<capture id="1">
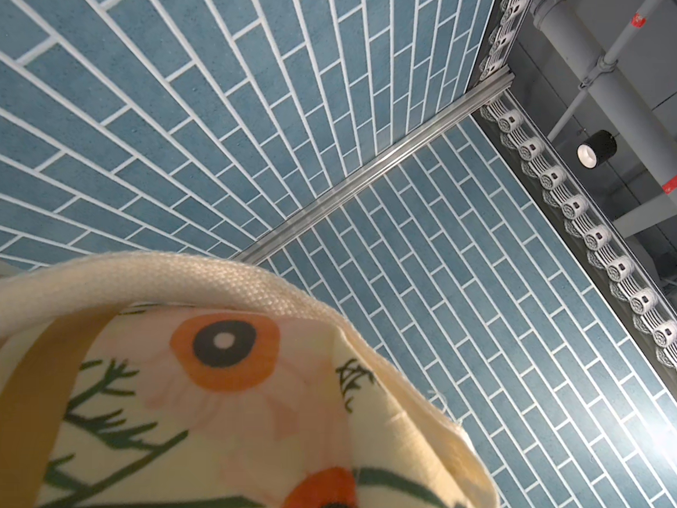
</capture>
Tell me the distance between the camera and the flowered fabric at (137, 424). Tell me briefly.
86 millimetres, roughly.
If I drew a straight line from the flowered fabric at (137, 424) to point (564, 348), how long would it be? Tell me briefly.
roughly 854 millimetres
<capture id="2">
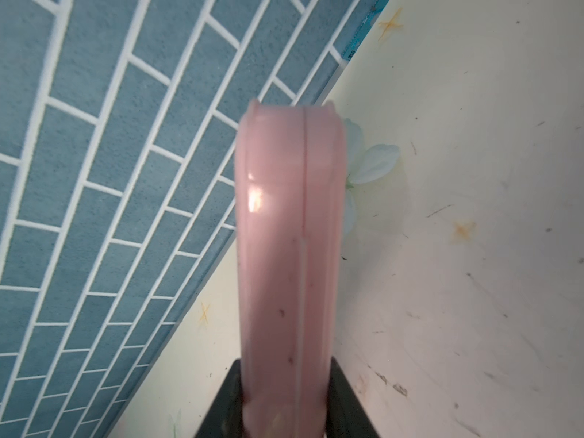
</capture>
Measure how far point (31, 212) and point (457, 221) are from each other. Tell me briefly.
I'd say 384 millimetres.
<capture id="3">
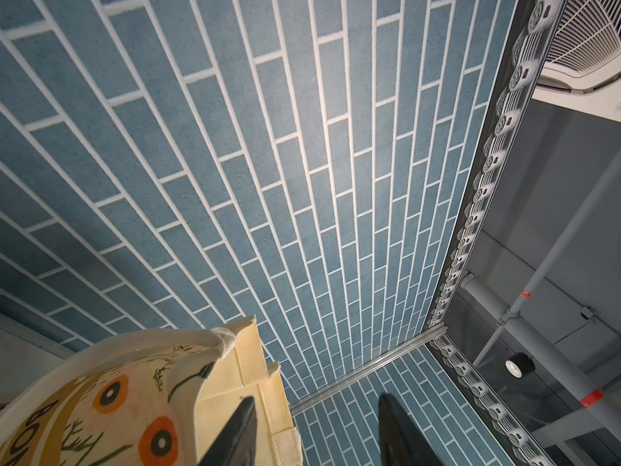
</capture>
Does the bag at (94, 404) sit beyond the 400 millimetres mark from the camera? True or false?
false
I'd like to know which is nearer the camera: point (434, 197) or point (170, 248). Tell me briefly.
Point (170, 248) is closer to the camera.
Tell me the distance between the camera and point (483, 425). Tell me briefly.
About 825 millimetres from the camera.
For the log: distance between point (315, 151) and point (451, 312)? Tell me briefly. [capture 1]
That's roughly 406 millimetres.
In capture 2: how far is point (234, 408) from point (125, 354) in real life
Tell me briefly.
Straight line: 474 millimetres.
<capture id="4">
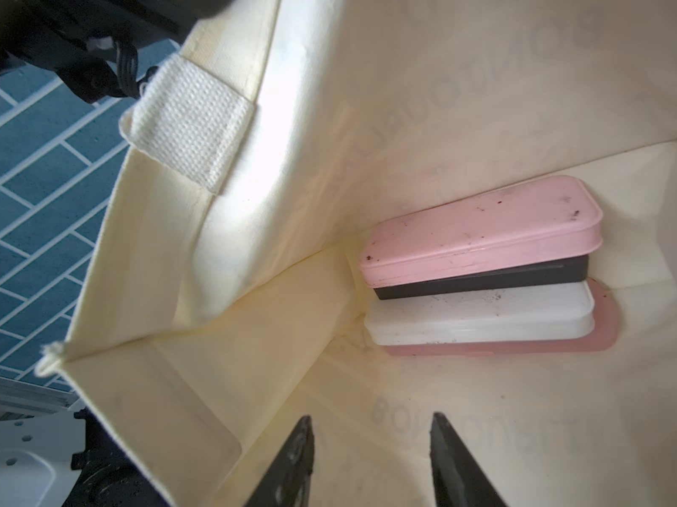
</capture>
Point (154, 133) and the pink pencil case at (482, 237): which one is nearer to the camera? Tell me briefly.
Point (154, 133) is closer.
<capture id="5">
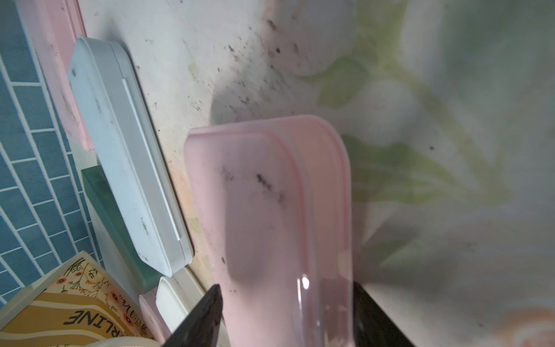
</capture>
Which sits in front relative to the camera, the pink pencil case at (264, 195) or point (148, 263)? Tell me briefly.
Closer: the pink pencil case at (264, 195)
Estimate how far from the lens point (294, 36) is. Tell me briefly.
It's roughly 82 millimetres from the lens.
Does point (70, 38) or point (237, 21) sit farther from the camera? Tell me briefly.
I'd go with point (70, 38).
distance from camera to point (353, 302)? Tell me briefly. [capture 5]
About 86 millimetres from the camera.
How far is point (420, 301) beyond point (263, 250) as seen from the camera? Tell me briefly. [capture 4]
Just about 115 millimetres.
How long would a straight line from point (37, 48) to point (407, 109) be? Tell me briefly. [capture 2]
Close to 292 millimetres.
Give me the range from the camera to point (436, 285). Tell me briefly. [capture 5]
The depth is 77 millimetres.
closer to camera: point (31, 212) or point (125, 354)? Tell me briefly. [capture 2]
Should be point (31, 212).
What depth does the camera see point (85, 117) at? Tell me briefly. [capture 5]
About 188 millimetres.
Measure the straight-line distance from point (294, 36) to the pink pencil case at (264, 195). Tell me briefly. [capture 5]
Estimated: 64 millimetres.
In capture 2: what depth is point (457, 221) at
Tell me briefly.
Looks like 166 millimetres.
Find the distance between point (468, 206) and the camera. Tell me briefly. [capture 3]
The depth is 642 millimetres.
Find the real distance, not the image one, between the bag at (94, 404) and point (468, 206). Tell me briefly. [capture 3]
They're about 736 millimetres apart.
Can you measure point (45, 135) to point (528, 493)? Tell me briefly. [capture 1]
I'd say 904 millimetres.
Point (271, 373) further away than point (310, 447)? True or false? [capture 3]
false
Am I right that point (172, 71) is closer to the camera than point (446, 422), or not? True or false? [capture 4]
false
